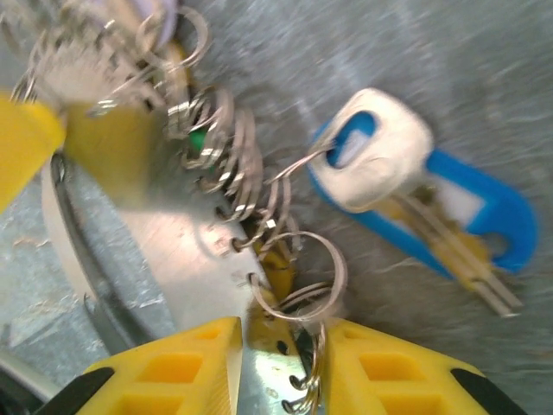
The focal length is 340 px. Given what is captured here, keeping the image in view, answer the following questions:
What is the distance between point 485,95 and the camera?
0.199 feet

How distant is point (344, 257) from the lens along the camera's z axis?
0.085 meters

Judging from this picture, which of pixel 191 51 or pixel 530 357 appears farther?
pixel 191 51

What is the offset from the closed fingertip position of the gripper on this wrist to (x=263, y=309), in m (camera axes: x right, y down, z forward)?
(-0.005, -0.004, 0.007)

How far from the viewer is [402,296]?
8.0 centimetres

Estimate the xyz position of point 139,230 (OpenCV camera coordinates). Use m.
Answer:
(-0.052, 0.010, 0.125)

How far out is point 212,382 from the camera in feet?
0.200

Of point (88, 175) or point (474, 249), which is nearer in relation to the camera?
point (474, 249)

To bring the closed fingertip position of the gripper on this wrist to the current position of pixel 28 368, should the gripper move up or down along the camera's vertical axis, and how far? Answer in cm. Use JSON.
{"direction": "down", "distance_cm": 9.5}

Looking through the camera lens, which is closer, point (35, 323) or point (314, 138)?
point (314, 138)

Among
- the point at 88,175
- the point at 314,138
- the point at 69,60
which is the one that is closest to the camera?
the point at 314,138

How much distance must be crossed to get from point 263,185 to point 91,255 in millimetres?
111

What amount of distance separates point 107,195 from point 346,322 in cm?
10.0

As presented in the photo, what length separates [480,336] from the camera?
72 millimetres

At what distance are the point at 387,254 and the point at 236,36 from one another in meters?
0.066

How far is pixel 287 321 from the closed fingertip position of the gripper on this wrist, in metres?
0.004

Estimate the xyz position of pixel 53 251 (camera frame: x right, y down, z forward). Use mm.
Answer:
(-124, 25, 183)

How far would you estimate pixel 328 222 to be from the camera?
8.5 cm

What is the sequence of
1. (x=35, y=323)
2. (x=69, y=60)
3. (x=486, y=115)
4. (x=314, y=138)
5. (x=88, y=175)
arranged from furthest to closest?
(x=35, y=323) → (x=88, y=175) → (x=69, y=60) → (x=314, y=138) → (x=486, y=115)

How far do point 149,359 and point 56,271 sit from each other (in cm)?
15.4

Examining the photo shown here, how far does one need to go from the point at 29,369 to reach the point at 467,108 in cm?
34.3

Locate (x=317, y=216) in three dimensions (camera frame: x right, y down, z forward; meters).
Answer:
(0.010, 0.003, 0.086)

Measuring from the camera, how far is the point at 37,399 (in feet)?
0.902

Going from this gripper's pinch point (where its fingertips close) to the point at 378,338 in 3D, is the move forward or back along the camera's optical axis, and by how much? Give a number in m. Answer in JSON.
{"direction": "back", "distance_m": 0.018}

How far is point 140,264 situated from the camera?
13.7 centimetres

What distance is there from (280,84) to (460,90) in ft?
0.131

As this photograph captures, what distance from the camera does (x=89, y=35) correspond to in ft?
0.353
